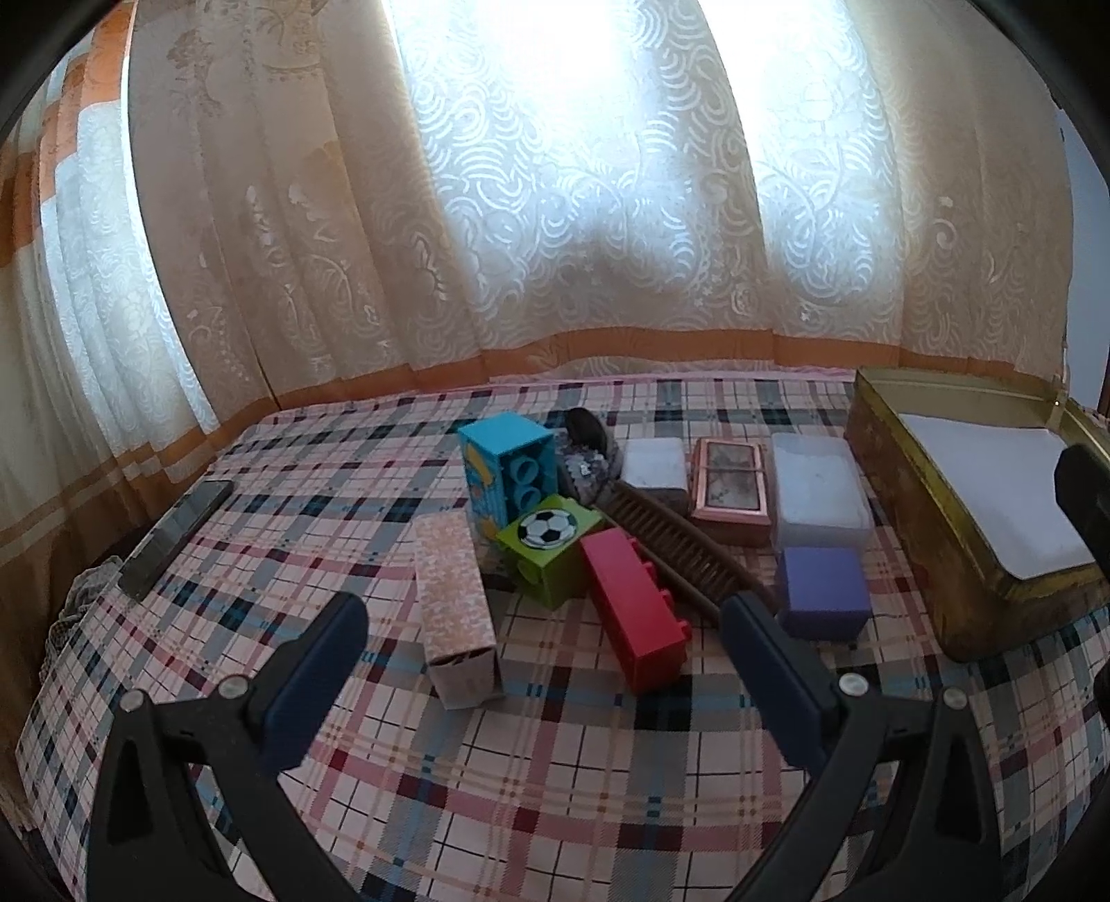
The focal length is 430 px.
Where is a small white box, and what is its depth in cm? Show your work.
Location: (655, 465)
Edge pixels: (621, 476), (687, 476)
Apparent size = 687 - 621 = 66 px
True size ~ 3.6 cm
Distance = focal length * true size / apparent size = 430 * 3.6 / 66 = 23.5 cm
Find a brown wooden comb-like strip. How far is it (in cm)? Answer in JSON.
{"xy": [666, 549], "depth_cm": 18.2}
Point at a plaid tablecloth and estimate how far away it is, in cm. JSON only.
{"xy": [555, 798], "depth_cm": 11.7}
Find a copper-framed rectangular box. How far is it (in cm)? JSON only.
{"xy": [732, 490], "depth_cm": 20.8}
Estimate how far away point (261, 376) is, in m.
0.47
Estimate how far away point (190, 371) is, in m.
0.43
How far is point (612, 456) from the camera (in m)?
0.23
